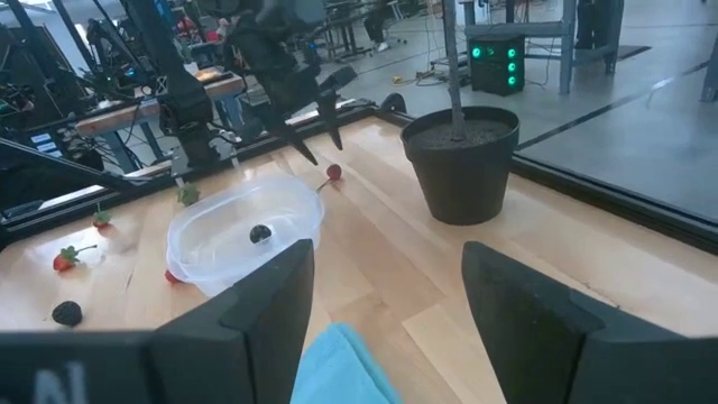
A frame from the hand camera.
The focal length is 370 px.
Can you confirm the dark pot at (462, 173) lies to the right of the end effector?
Yes.
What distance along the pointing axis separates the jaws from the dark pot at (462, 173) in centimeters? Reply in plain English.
24.2 centimeters more.
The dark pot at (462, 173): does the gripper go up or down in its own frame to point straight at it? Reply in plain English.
It's down in the gripper's frame.
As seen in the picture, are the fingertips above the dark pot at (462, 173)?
No.
